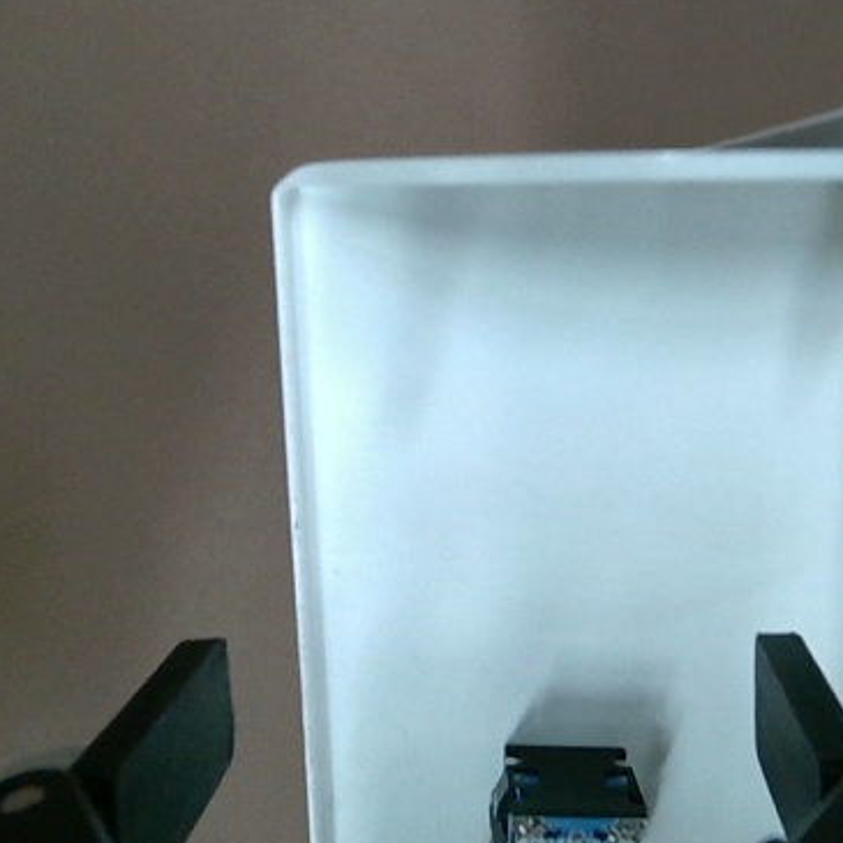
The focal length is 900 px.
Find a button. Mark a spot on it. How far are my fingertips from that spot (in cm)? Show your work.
Where the fingertips would meet: pixel (491, 652), depth ~ 16.4 cm
Button: pixel (569, 814), depth ~ 20.5 cm
Ahead = object depth - fingertip depth = 20.5 - 16.4 = 4.1 cm
Right of the fingertips ~ 1.5 cm
Down from the fingertips ~ 5.3 cm
Total distance = sqrt(ahead**2 + right**2 + down**2) = sqrt(4.1**2 + 1.5**2 + 5.3**2) = 6.9 cm
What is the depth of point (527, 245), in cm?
21.0
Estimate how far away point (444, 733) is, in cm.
22.7
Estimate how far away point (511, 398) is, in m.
0.215
